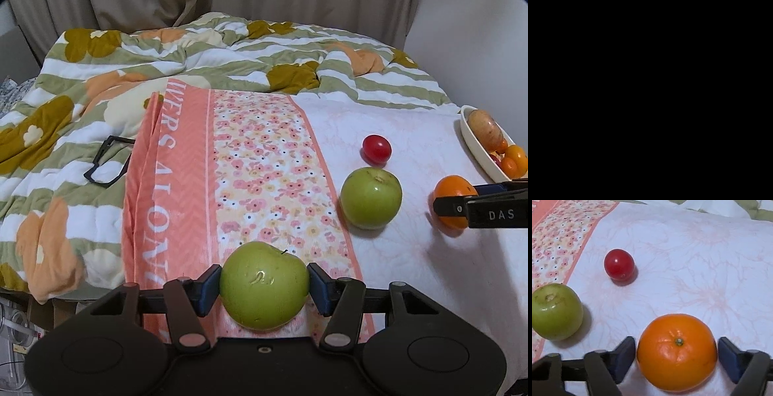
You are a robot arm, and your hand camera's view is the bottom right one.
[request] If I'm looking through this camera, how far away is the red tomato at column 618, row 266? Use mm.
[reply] 203 millimetres
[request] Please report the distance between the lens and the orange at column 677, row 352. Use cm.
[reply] 12.9 centimetres
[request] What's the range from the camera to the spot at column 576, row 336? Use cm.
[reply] 19.7 centimetres
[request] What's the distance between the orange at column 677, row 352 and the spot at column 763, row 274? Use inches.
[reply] 5.4 inches
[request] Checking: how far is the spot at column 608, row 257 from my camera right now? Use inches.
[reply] 8.1 inches
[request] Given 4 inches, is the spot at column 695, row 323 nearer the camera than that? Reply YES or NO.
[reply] NO
